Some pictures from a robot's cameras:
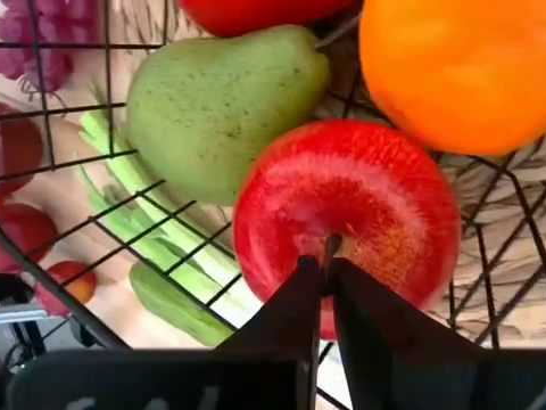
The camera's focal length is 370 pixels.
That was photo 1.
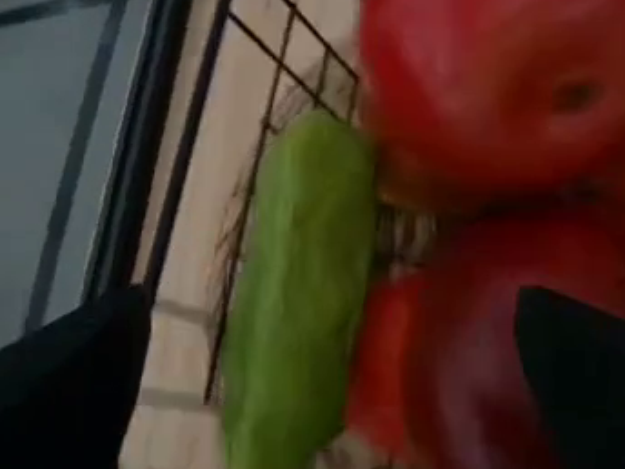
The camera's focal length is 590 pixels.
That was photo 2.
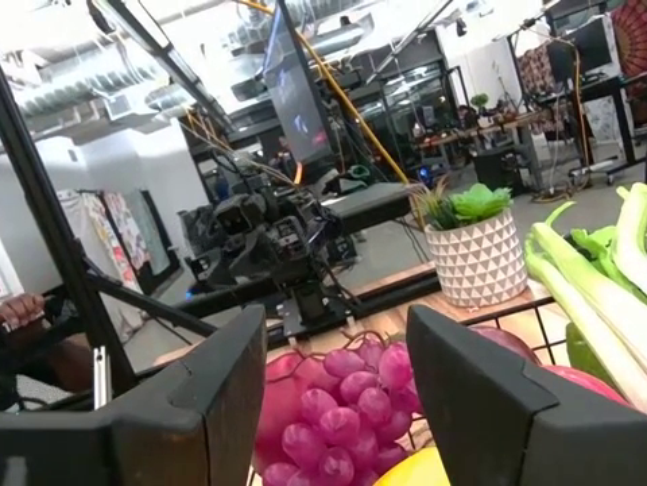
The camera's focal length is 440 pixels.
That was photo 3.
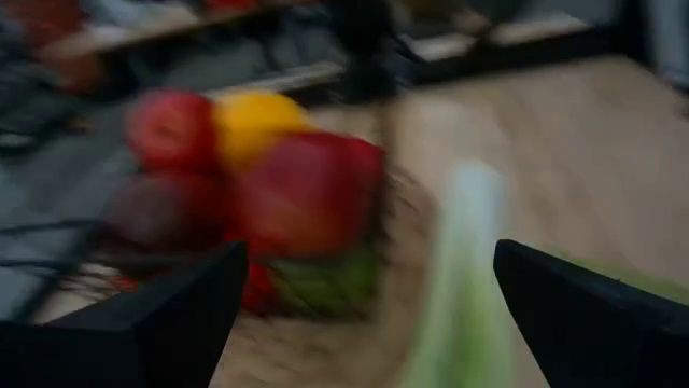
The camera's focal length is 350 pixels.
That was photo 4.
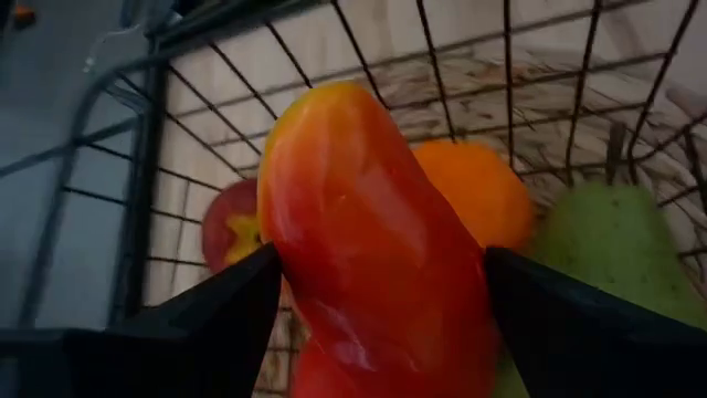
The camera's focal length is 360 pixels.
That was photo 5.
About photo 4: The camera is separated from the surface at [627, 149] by 0.367 metres.
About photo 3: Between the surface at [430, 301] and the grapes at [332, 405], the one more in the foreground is the grapes at [332, 405].
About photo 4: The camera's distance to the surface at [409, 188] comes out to 0.383 metres.
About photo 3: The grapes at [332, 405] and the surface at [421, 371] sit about 0.179 metres from each other.
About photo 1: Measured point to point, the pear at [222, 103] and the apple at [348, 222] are 0.074 metres apart.
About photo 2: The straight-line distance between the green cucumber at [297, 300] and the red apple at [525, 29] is 0.079 metres.
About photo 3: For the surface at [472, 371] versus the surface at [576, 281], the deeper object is the surface at [576, 281].
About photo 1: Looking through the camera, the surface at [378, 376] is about 0.066 metres away.
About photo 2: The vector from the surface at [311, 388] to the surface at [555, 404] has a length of 0.070 metres.
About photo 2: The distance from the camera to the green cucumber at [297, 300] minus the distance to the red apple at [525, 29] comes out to 0.030 metres.
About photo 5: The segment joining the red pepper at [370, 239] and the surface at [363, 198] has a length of 0.011 metres.
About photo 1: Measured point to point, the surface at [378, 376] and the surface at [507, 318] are 0.143 metres apart.
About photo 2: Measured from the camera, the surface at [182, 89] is 0.376 metres away.
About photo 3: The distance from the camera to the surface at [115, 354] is 0.731 metres.
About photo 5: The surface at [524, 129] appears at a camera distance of 0.210 metres.
